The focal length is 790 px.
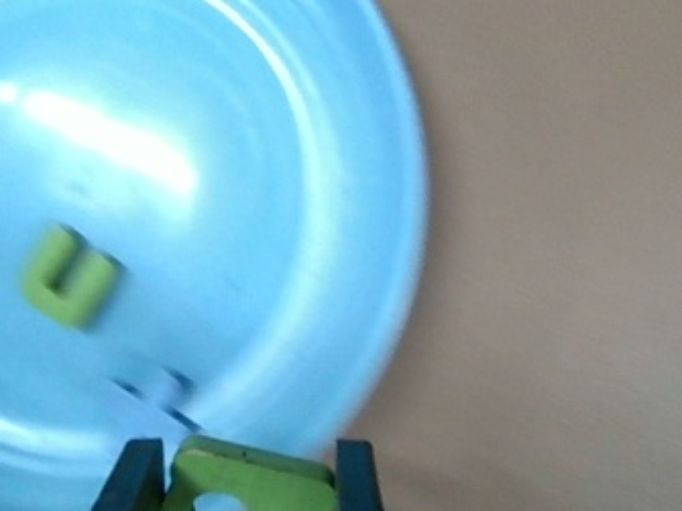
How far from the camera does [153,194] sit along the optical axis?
0.754 ft

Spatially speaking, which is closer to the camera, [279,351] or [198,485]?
[198,485]

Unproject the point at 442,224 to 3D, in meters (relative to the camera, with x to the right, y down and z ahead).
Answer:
(0.029, -0.009, 0.231)

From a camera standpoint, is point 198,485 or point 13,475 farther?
point 13,475

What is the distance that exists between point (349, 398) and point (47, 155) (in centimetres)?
11.5

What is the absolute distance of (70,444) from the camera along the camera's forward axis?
0.23 metres

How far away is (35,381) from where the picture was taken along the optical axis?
0.23 meters

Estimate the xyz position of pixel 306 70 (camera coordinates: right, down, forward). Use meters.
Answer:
(-0.010, -0.053, 0.223)

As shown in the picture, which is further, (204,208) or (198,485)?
(204,208)

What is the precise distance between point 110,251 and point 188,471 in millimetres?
100

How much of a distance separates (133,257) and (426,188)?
0.09m

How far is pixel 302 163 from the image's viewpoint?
8.91 inches

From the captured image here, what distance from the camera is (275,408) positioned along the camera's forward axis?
21.8cm

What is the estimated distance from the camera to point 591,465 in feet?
0.75

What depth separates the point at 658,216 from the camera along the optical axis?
0.751 feet

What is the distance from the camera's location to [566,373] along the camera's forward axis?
230 mm

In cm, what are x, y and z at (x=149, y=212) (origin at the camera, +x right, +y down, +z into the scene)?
(-5.7, -1.3, 23.0)

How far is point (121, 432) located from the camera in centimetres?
22.6

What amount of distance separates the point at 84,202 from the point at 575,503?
0.17 meters

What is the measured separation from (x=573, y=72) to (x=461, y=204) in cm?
5.0

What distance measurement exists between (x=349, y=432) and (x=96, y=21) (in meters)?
0.14
